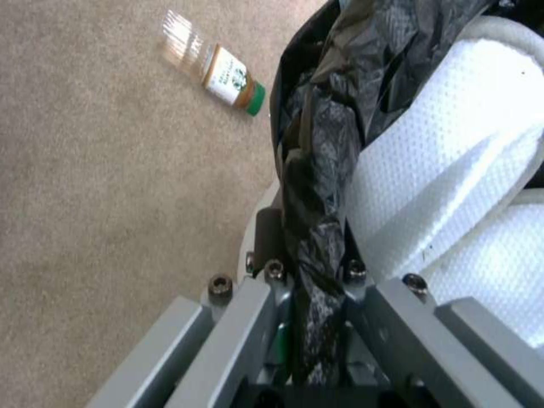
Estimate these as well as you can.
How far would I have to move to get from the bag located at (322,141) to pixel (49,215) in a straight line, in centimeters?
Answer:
32.2 cm.
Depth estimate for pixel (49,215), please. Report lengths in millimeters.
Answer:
293 mm.
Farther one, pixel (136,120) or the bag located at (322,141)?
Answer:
Pixel (136,120).
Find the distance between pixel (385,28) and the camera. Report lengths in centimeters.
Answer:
9.9 cm.
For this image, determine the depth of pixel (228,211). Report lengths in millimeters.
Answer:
397 mm.
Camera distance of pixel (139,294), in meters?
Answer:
0.319 m.
